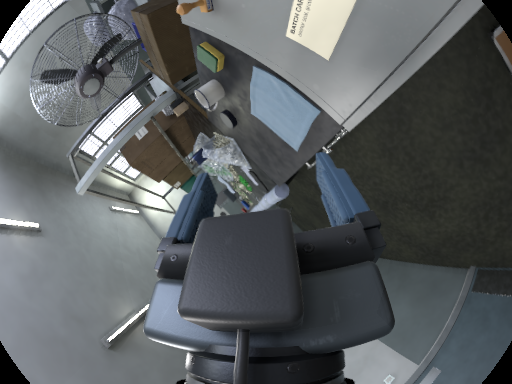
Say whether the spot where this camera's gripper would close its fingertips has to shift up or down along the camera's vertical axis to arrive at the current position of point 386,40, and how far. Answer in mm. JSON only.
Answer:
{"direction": "up", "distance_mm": 156}

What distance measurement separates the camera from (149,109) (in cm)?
94.7

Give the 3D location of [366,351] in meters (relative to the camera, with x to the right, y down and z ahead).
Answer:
(1.148, 1.656, 1.059)

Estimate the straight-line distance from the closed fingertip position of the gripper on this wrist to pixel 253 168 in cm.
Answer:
84.8

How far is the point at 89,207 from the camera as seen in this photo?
2123mm

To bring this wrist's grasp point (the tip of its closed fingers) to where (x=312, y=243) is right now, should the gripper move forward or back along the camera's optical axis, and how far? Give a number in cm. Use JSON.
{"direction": "back", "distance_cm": 9.0}

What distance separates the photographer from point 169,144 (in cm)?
141.0

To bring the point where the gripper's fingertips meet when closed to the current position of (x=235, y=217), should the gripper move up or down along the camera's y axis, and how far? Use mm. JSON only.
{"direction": "down", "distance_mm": 23}

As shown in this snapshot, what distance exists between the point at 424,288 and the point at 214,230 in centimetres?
229.0

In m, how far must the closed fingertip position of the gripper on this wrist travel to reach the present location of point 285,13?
0.248

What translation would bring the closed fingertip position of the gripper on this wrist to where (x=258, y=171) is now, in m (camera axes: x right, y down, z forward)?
(0.007, -0.097, 0.813)

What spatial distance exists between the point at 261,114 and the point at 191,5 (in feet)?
1.217

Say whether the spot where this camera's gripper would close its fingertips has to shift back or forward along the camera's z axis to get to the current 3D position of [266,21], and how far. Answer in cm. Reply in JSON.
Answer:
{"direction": "forward", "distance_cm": 3.8}

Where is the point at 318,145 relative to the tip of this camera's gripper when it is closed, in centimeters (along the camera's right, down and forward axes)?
(15.5, -10.5, 27.4)

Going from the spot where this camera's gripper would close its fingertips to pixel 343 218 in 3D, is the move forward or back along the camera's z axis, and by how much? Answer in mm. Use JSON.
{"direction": "back", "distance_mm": 71}

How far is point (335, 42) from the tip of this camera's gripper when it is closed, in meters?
0.207

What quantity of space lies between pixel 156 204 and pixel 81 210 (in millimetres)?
2347

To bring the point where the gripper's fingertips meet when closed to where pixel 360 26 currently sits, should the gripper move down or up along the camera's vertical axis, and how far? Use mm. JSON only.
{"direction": "up", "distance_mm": 179}

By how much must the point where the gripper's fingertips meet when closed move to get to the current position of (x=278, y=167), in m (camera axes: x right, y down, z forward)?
(0.087, -0.087, 0.574)

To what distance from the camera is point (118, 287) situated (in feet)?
5.178
